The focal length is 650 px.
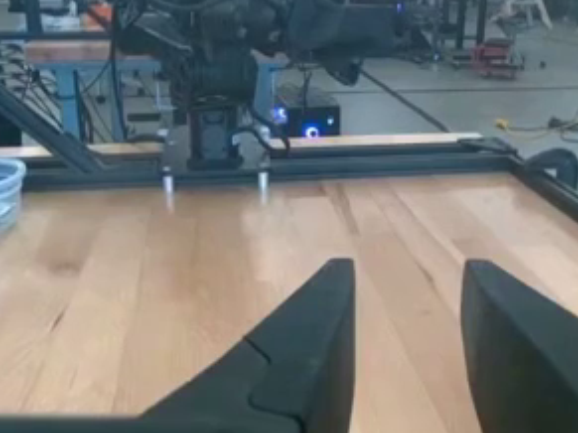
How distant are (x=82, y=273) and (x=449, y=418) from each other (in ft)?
1.088

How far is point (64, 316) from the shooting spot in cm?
49.2

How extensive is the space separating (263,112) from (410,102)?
3292 millimetres

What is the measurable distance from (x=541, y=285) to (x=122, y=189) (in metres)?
0.470

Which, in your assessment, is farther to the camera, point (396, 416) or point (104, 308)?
point (104, 308)

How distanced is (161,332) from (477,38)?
4608mm

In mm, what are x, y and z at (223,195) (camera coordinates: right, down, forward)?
(-72, -24, 736)

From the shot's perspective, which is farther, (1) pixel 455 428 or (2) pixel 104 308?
(2) pixel 104 308

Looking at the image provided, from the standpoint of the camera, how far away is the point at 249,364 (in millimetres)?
70

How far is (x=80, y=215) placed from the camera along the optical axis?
2.240 feet

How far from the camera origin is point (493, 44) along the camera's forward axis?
4530 millimetres

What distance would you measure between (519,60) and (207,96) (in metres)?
4.367

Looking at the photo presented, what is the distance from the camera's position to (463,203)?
700 mm

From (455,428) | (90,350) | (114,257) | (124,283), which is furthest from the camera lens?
(114,257)

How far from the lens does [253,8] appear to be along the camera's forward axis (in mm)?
568

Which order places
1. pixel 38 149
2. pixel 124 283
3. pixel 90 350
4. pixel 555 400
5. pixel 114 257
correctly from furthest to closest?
pixel 38 149 > pixel 114 257 > pixel 124 283 > pixel 90 350 > pixel 555 400

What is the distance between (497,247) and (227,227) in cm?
26.2

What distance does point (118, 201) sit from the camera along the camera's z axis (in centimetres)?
72.0

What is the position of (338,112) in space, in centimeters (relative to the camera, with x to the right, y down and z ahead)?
(22.1, -45.5, 280.1)

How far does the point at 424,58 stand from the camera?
471.6cm

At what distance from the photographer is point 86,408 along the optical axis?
1.287ft

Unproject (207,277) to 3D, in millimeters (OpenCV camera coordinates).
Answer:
(-66, 50, 546)

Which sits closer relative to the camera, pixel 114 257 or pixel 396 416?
pixel 396 416
